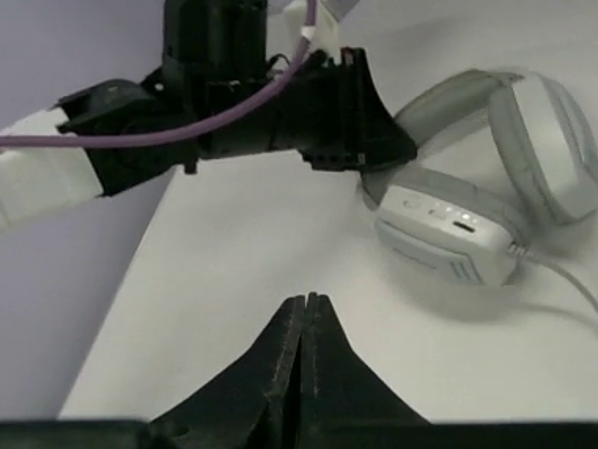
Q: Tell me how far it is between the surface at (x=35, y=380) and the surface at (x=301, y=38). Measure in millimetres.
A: 641mm
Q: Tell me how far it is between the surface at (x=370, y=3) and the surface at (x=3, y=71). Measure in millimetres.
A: 477mm
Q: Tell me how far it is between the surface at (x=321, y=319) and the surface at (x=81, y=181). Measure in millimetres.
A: 321mm
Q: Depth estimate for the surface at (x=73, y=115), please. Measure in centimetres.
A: 42.0cm
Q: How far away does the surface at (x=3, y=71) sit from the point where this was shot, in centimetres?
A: 81.5cm
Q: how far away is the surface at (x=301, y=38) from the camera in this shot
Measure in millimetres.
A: 452mm
